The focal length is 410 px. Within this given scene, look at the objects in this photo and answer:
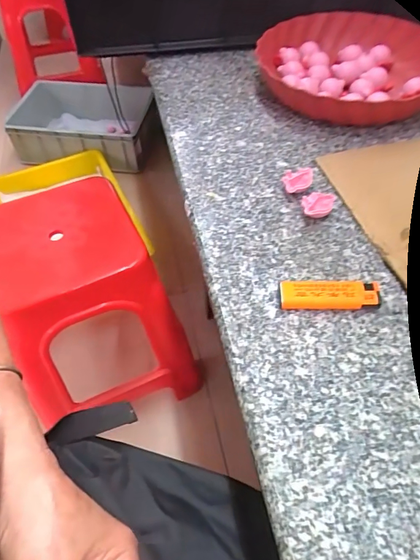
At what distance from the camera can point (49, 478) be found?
0.759ft

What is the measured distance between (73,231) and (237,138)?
408mm

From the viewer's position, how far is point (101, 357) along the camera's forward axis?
110.6 cm

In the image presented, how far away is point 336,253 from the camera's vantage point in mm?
369

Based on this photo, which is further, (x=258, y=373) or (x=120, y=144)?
(x=120, y=144)

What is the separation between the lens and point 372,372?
0.30m

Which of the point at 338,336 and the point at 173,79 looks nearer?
the point at 338,336

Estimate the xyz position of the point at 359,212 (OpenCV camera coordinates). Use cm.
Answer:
(14.3, -6.4, 39.3)

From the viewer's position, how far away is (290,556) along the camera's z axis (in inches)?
9.21

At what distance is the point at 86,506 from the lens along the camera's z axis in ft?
0.78

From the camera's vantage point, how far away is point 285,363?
0.31m

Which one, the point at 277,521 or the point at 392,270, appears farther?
the point at 392,270

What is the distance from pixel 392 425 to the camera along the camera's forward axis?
27.6 centimetres

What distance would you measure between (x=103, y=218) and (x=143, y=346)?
44.5 centimetres

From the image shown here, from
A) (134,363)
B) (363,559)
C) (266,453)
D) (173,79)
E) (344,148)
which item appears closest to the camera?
(363,559)

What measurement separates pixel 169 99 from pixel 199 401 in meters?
0.71

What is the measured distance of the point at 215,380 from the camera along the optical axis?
100.3 centimetres

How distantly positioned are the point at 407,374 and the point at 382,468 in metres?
0.07

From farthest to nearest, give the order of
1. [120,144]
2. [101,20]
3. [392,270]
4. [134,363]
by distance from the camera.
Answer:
1. [120,144]
2. [134,363]
3. [101,20]
4. [392,270]

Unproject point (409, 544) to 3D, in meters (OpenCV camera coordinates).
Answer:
(0.114, 0.151, 0.235)

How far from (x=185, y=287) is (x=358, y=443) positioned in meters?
0.99

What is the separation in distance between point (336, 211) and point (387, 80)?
0.751ft

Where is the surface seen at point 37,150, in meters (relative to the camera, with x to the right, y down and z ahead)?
(-0.655, -0.491, 1.563)
